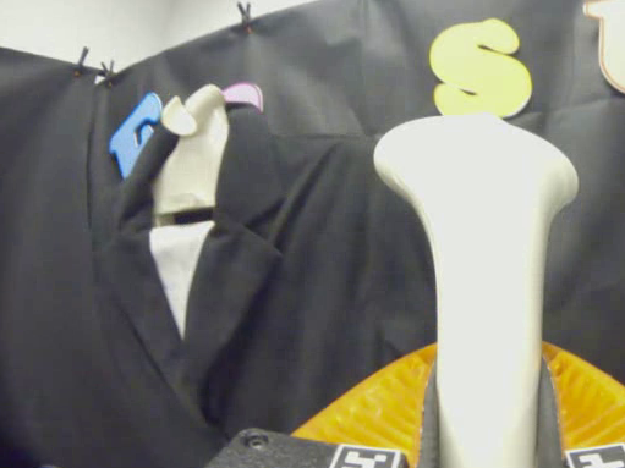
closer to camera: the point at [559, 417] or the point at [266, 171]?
point at [559, 417]
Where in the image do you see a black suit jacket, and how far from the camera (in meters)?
[214, 281], 0.308 m
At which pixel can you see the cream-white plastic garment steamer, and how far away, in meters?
[483, 330], 0.105 m
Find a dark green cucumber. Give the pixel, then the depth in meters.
Dark green cucumber not visible
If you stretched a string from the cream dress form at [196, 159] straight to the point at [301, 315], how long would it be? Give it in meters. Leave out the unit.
0.201
